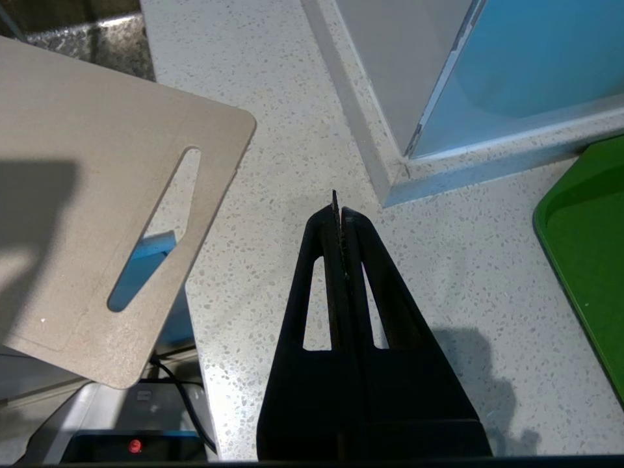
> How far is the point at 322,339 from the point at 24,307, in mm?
222
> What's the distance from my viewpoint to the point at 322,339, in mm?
312
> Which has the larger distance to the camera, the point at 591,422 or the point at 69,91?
point at 69,91
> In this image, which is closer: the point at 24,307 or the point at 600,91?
point at 24,307
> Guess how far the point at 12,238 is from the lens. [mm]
319
